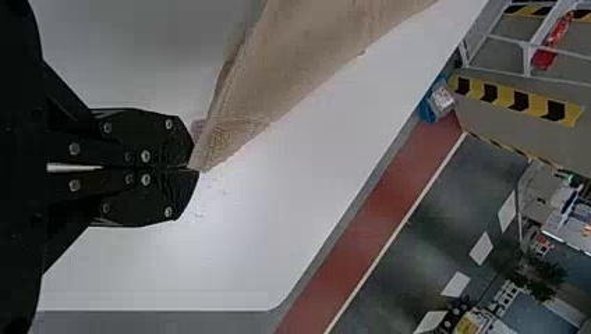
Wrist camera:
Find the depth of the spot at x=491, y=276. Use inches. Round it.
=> I'd say 357 inches.
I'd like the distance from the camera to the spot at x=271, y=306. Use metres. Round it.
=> Around 0.53 metres.
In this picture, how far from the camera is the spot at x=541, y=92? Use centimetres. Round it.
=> About 185 centimetres from the camera.
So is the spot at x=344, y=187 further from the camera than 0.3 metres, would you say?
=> yep
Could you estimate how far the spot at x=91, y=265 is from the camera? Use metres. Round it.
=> It's roughly 0.29 metres from the lens.
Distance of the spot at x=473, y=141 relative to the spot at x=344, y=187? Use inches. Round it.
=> 126 inches
